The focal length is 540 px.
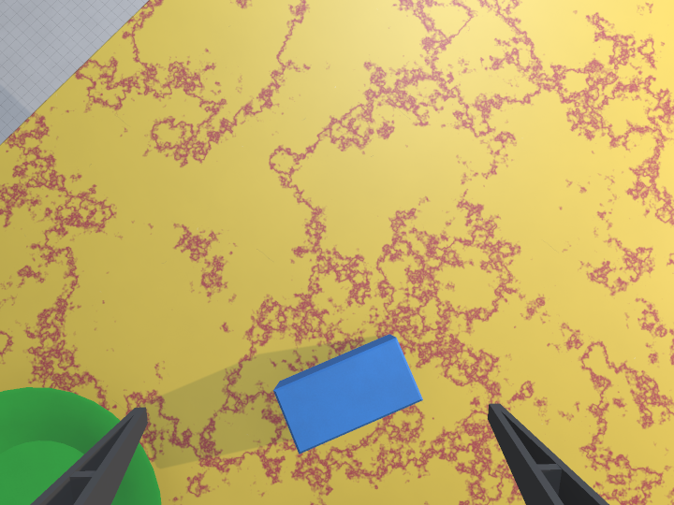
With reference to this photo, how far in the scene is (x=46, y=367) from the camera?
1.294ft

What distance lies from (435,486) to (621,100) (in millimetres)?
324

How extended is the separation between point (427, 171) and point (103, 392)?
289 millimetres

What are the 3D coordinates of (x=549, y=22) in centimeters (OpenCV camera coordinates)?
(16.6, -18.0, 42.3)

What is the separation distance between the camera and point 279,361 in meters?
0.396

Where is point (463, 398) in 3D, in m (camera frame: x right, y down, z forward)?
(0.093, 0.107, 0.395)

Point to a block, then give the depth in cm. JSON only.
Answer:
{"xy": [346, 393], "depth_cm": 34.9}

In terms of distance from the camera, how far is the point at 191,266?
402 mm

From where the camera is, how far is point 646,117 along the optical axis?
16.40 inches

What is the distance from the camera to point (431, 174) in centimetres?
41.1

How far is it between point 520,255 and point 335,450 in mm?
198

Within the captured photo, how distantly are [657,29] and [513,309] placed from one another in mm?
249

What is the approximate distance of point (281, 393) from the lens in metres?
0.349

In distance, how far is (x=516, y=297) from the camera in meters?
0.402

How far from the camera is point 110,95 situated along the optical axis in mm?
415

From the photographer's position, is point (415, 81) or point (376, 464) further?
point (415, 81)
